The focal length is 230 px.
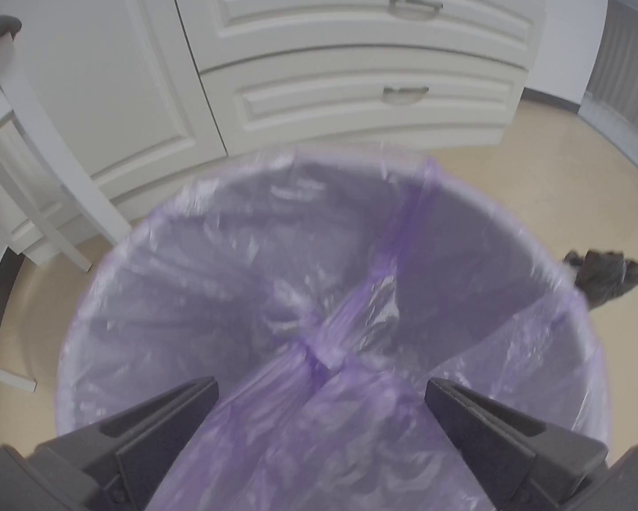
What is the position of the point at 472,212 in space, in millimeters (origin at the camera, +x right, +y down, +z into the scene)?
(77, -23, 102)

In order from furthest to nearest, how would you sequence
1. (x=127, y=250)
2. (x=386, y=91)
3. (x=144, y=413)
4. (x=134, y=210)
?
(x=134, y=210) > (x=386, y=91) > (x=127, y=250) > (x=144, y=413)

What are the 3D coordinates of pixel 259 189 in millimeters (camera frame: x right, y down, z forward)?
(-35, -39, 129)

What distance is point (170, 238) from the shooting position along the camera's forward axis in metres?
0.11

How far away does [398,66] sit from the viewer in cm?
37.9

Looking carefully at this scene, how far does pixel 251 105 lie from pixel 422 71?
1.203 feet

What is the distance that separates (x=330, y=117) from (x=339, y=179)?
1.333 ft

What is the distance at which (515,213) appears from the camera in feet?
1.40

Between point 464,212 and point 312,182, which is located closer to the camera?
point 464,212

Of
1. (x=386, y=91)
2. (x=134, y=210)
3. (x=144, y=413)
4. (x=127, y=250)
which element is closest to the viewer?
(x=144, y=413)

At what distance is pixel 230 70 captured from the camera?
32.7cm

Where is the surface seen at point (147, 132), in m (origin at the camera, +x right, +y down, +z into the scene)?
(-0.336, -0.248, 0.360)

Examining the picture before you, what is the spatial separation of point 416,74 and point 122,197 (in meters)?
0.72

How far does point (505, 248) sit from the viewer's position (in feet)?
0.31

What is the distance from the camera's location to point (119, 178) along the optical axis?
0.40m

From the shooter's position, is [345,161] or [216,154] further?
[216,154]

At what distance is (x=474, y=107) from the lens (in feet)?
1.56

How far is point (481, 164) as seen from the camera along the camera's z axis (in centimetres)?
53.3

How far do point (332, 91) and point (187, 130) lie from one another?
0.974 feet

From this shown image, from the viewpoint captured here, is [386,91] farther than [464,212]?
Yes

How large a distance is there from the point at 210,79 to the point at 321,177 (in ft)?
1.27

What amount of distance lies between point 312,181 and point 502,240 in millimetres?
106

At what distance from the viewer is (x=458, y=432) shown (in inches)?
2.44
